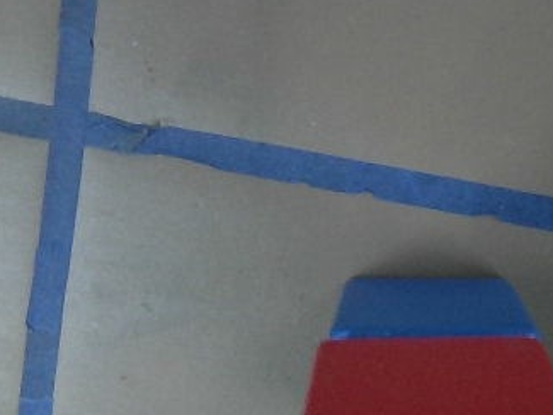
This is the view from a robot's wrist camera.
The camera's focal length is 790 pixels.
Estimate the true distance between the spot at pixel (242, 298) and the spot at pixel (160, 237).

about 29 mm

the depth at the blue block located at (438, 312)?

about 194 mm

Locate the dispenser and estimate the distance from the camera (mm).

I can't tell, because I don't see any dispenser.

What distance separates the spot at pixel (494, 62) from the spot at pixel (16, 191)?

about 141 mm

